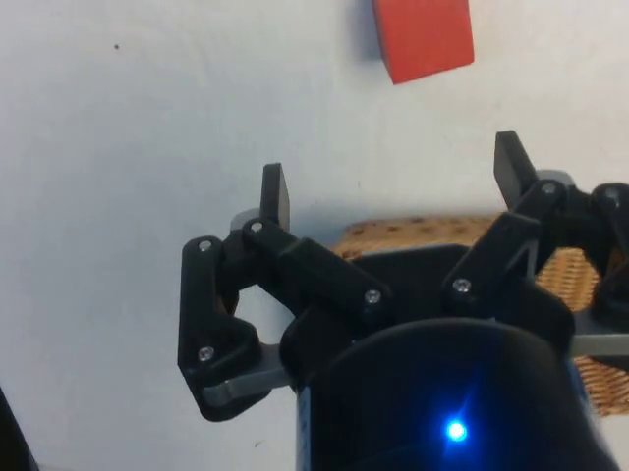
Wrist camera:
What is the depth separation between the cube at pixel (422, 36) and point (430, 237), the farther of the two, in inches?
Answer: Point (430, 237) is 3.0 in farther back.
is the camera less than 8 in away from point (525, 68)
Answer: No.
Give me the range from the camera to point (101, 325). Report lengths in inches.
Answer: Looks like 20.4 in.
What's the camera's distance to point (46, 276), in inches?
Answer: 19.2 in from the camera.
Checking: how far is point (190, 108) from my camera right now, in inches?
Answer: Around 16.2 in.
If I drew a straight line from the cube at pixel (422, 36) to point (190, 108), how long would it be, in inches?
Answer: That's roughly 6.5 in.
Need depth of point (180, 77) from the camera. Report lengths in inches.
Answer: Somewhere near 15.7 in.
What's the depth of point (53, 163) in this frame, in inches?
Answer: I'd estimate 17.0 in.
